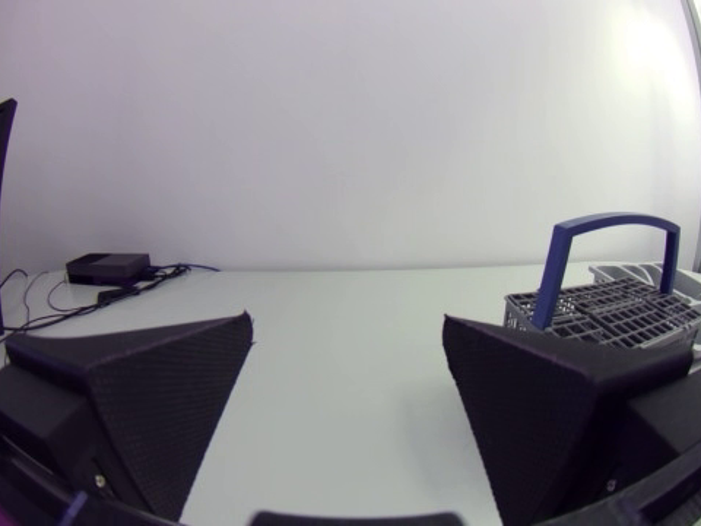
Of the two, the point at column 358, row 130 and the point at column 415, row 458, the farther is the point at column 358, row 130.
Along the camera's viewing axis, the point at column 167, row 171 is 74 centimetres out.
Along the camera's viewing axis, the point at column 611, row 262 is 83 centimetres out.
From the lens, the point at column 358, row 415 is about 33 centimetres away.
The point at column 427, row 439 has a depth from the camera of 29 centimetres.
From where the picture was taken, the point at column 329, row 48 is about 67 centimetres away.
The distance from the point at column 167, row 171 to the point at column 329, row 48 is 51 centimetres.
